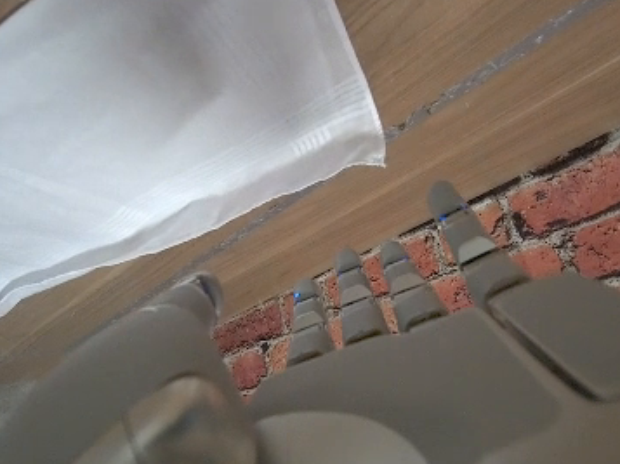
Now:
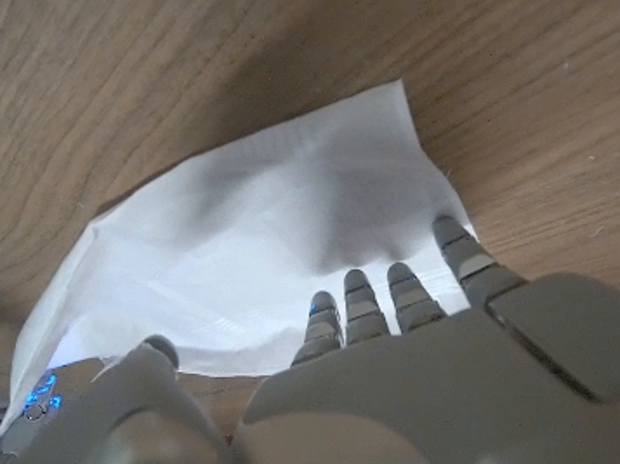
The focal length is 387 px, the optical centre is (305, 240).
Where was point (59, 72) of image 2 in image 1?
out of view
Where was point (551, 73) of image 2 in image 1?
out of view
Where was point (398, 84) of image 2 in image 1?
out of view
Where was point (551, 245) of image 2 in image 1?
[398, 10]
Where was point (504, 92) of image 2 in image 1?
out of view
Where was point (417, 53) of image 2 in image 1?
out of view
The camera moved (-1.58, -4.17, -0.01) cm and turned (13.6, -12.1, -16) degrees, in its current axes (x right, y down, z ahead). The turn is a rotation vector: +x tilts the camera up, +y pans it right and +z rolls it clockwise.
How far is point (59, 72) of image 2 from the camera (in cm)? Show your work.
In image 1: out of view, so can't triangulate
Depth ≈ 14.3 cm
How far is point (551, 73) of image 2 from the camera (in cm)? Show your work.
In image 1: out of view, so can't triangulate
Depth ≈ 12.9 cm
